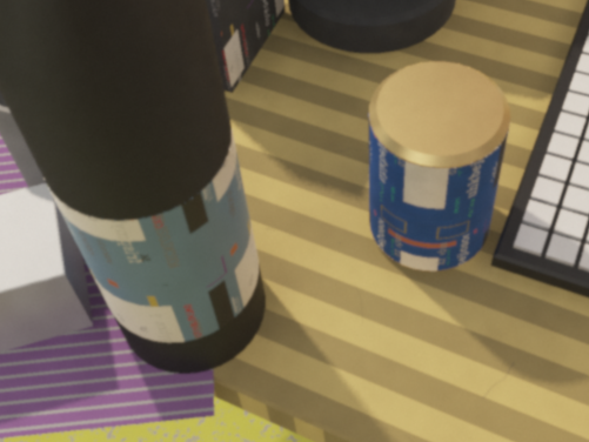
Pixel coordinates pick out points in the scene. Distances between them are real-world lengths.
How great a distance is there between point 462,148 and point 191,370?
197 mm

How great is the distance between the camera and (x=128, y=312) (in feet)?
1.446

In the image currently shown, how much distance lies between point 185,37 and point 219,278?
151 mm

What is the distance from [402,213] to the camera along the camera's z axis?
474mm

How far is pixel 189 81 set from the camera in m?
0.323

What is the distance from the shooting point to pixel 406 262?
1.684ft

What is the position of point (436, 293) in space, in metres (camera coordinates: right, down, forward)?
(0.084, 0.043, 0.510)

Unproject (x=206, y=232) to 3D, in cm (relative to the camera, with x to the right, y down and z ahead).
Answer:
(-4.0, 0.5, 39.3)

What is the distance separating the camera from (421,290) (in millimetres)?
512

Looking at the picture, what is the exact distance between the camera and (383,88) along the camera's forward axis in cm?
45.7

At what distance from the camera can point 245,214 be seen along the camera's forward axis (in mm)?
429

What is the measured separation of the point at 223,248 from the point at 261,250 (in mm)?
122

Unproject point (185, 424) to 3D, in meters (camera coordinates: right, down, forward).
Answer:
(-0.179, 0.333, 1.416)

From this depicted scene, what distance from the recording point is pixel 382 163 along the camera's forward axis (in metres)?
0.455

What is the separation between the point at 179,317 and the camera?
1.438 feet
